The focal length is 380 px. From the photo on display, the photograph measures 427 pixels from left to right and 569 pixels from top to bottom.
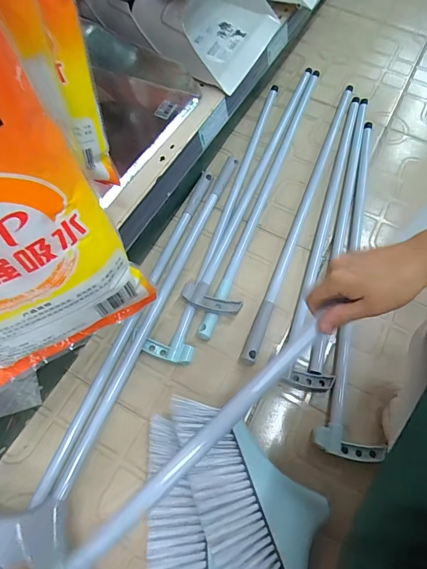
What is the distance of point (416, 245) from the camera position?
13.99 inches

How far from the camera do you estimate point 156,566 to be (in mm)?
484

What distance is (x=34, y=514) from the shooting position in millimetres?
498

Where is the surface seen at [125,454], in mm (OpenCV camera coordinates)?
(-129, 248, 566)

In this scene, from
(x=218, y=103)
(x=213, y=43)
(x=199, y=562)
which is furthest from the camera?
(x=213, y=43)

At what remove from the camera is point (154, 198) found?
581 mm

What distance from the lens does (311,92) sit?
846 millimetres

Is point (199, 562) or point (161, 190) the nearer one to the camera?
point (199, 562)

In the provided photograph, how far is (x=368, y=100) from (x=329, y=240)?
1.327 ft

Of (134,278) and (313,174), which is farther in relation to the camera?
(313,174)

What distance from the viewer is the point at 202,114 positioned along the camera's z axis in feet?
2.062

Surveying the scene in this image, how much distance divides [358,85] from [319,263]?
49.5 cm

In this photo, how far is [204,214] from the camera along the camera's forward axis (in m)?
0.732

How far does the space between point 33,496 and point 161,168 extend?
502 mm

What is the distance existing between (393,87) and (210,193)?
56.1 centimetres

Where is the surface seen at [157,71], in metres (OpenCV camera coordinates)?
(-0.099, -0.377, 0.650)

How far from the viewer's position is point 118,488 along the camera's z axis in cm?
54.4

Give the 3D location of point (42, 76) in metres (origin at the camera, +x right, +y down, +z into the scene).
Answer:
(-0.151, -0.184, 0.324)

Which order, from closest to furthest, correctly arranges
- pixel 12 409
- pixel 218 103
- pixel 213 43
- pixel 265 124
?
pixel 12 409 < pixel 218 103 < pixel 213 43 < pixel 265 124

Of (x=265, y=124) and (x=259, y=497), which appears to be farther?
(x=265, y=124)

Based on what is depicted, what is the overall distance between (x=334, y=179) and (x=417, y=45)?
0.554m

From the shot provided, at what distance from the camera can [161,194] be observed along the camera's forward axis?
1.946 ft

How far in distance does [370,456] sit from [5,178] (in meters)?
0.571
